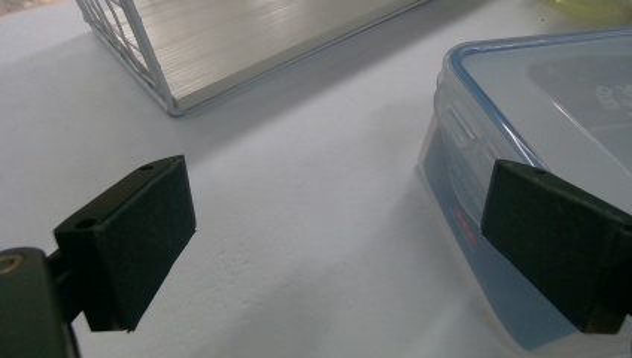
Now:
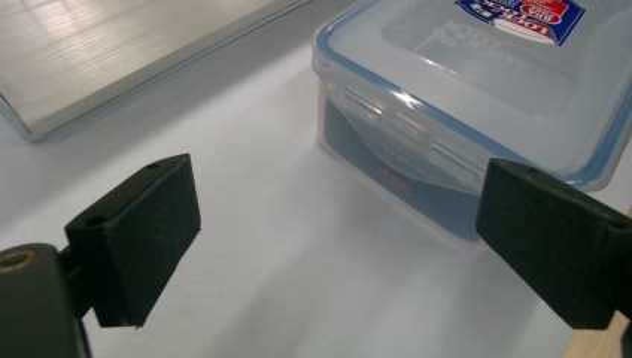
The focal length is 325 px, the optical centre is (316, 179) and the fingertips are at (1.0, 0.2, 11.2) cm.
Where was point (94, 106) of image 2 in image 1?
[227, 89]
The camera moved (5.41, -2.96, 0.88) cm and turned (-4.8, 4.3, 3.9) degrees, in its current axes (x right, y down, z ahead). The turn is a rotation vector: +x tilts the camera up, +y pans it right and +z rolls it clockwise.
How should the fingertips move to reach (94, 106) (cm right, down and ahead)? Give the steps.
Match in image 1: (227, 89)
Lens distortion: small
Corrected for the turn = (227, 89) rotated by (4.8, -4.3, -3.9) degrees = (190, 64)
Shift in x = 190 - 94 = 96 px
Pixels from centre = 190 - 316 = -126 px
Depth = (focal length · move right - pixels from centre · move ahead) / shift = (325 · 5.41 - (-126) · 0.88) / 96 = (1758.25 - (-110.88)) / 96 = 1869.13 / 96 = 19.5 cm
Right of the camera ≈ -13.5 cm
Down from the camera ≈ -4.4 cm
Offset = (right, down, depth) - fingertips = (-13.5, -4.4, 19.5) - (1.0, 0.2, 11.2) = (-14.5, -4.6, 8.3) cm
Is that point where the fingertips would close? no
